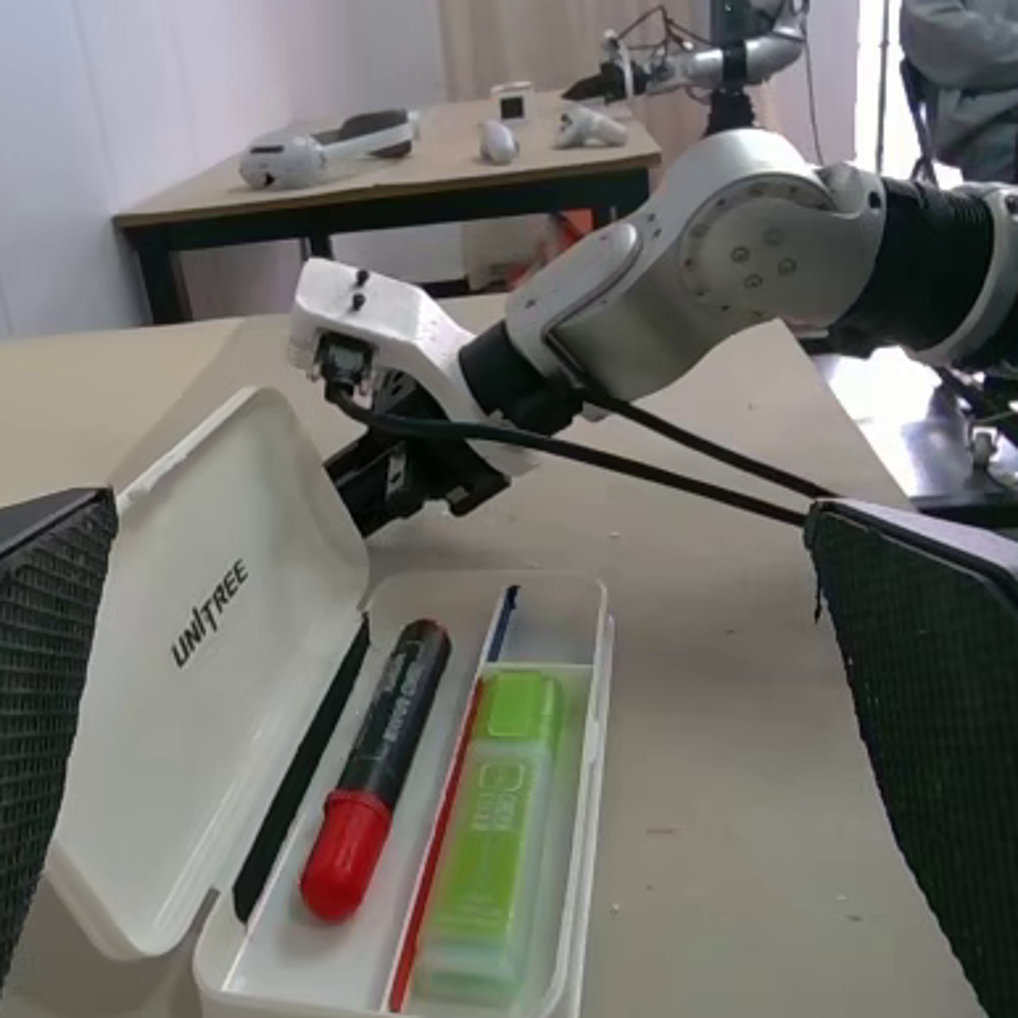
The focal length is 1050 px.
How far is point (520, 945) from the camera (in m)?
0.23
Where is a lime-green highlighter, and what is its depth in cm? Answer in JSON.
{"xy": [478, 924], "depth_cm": 22.9}
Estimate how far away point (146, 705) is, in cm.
26.0
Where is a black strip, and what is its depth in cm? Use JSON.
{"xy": [267, 845], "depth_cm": 27.0}
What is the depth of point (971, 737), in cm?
7.4
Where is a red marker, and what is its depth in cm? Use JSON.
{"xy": [359, 805], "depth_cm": 26.7}
